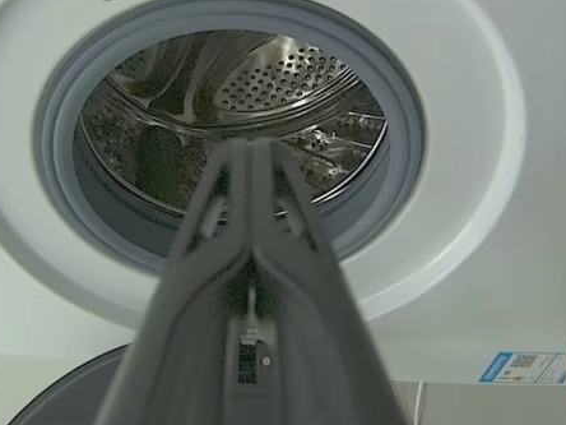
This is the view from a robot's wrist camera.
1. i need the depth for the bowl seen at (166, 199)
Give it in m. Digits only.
not in the image
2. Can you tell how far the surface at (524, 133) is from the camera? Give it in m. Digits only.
0.533
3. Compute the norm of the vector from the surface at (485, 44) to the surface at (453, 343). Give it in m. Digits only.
0.390
